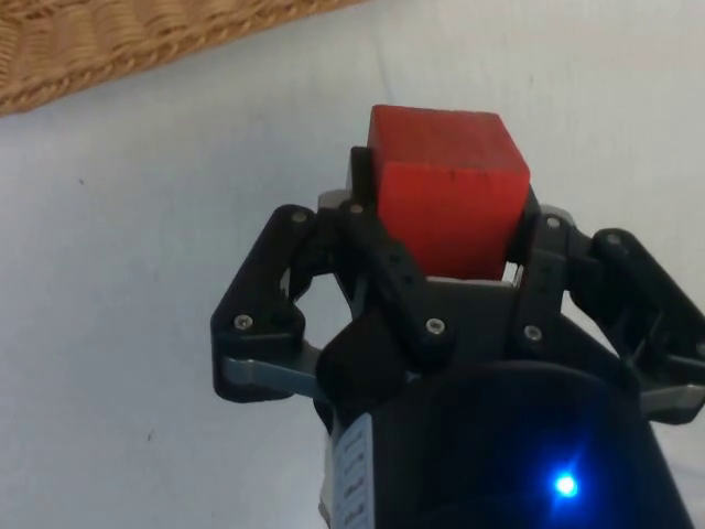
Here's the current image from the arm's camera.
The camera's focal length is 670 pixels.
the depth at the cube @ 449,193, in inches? 7.3
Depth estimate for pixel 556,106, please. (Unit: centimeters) 45.5
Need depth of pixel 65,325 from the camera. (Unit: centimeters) 50.5
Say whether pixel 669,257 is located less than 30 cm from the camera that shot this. No.
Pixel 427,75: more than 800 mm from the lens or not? No.
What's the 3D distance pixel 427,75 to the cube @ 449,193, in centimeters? 26.6
